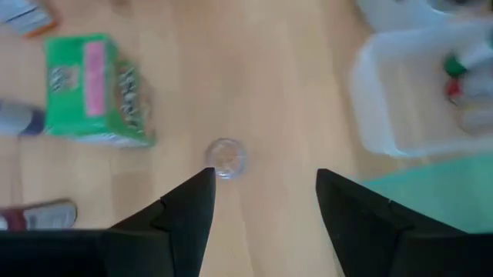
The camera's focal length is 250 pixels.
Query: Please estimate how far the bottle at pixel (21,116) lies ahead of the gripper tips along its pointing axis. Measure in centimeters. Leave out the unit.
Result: 14.5
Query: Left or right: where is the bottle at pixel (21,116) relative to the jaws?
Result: left
